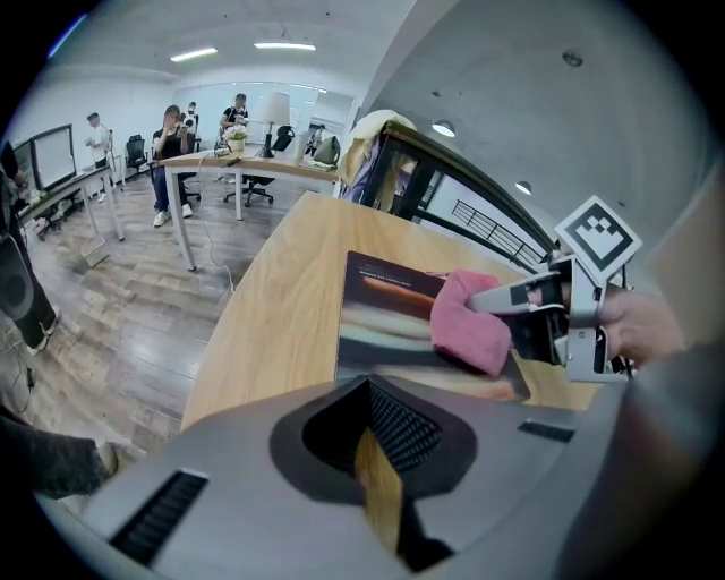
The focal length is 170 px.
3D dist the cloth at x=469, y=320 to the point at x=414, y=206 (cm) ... 54.4
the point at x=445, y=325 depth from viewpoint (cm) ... 15.9
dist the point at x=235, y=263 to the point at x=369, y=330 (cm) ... 142.3
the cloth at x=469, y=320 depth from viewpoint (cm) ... 15.6
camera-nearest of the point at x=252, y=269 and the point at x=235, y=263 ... point at x=252, y=269
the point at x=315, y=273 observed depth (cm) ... 17.6
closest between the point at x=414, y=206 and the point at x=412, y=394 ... point at x=412, y=394
